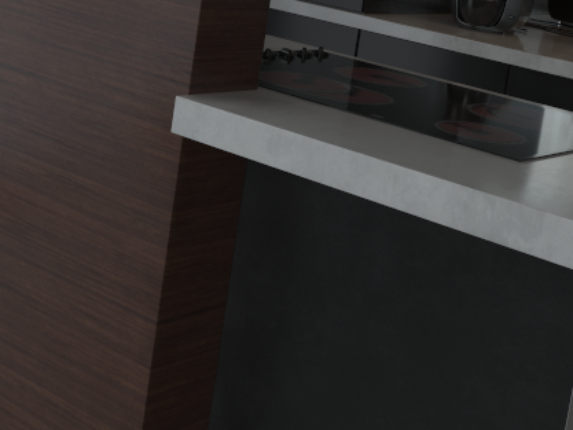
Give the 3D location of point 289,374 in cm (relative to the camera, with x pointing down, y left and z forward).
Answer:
(27, 0, 212)

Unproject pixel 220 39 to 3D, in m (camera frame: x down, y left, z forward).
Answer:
(-0.29, 0.11, 1.97)

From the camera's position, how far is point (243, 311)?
217 cm

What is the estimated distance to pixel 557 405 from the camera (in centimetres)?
182

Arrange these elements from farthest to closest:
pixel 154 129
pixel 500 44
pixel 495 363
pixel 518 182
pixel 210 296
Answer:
pixel 500 44 > pixel 210 296 > pixel 154 129 > pixel 495 363 > pixel 518 182

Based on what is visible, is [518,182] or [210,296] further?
[210,296]

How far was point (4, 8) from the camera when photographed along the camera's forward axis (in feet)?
7.25

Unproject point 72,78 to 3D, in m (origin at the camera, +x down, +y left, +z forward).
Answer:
(-0.24, 0.38, 2.12)

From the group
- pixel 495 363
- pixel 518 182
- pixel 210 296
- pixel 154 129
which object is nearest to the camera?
pixel 518 182

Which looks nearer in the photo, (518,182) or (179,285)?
(518,182)

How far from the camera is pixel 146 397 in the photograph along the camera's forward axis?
2.09m

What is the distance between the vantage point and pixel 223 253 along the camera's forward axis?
2142 millimetres

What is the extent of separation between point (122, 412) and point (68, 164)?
1.43 feet

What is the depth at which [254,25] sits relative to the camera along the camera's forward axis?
80.0 inches

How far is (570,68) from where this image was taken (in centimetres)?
313

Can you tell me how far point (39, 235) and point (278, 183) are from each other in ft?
1.52

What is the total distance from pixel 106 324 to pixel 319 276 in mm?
381

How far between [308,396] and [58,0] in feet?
2.65

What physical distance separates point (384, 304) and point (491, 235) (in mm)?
405

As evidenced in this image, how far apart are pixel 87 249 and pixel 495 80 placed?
1538 millimetres

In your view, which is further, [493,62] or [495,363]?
[493,62]

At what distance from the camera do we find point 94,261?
7.00ft

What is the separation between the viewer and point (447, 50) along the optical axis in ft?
11.1
